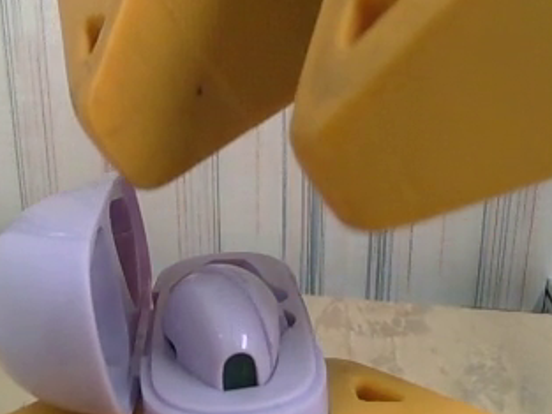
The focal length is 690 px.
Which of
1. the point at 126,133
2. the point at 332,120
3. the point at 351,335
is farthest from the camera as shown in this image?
the point at 351,335

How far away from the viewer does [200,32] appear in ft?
0.315

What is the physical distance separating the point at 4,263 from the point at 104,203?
1.5 cm

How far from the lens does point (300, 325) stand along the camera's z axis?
0.083m

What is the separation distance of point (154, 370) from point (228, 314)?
0.033ft

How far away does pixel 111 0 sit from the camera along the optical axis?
0.086 m

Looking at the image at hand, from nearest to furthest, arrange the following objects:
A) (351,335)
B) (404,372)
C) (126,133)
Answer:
(126,133) → (404,372) → (351,335)

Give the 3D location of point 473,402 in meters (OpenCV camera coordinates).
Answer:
(0.156, 0.154, 0.574)

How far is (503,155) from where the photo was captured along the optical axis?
0.065m

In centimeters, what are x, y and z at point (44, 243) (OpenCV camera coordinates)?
(-2.4, 0.4, 7.1)

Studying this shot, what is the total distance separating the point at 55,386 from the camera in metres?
0.072

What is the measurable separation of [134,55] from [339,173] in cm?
3.7

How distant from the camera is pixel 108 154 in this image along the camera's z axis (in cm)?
8.8

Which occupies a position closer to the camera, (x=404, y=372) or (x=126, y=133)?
(x=126, y=133)

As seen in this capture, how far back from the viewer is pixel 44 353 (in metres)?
0.069

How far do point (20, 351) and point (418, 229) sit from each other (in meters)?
0.716

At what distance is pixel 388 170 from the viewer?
6.4 centimetres

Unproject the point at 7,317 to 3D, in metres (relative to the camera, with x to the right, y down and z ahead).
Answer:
(-0.027, 0.011, 0.069)

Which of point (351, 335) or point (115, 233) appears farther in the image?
point (351, 335)

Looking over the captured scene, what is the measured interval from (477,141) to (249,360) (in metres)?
0.032

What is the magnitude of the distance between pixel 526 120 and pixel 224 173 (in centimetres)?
71.0

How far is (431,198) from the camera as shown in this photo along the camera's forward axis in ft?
0.220

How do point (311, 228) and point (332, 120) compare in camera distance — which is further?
point (311, 228)
